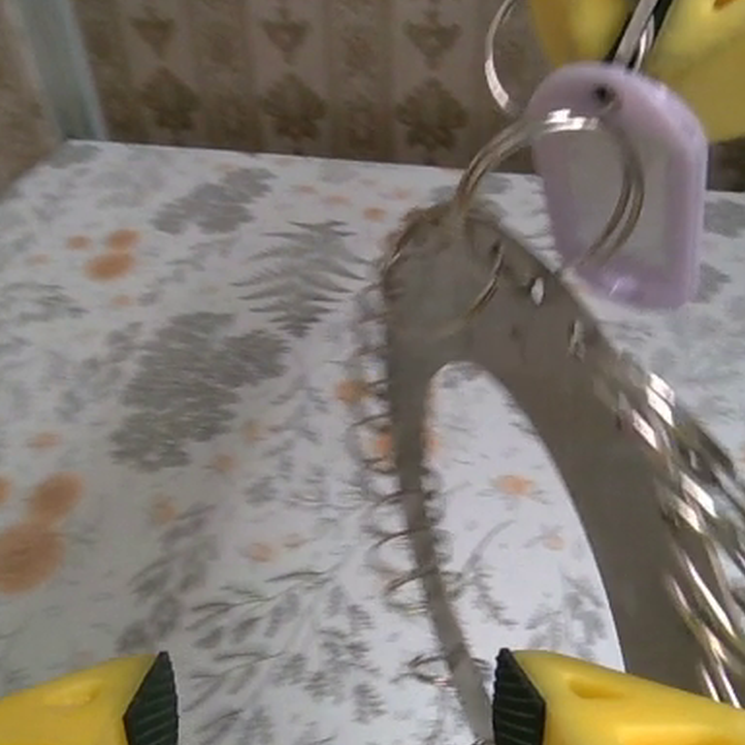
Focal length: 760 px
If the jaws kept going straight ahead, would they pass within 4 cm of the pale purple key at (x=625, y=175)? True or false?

False

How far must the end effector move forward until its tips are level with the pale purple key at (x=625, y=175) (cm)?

2.4

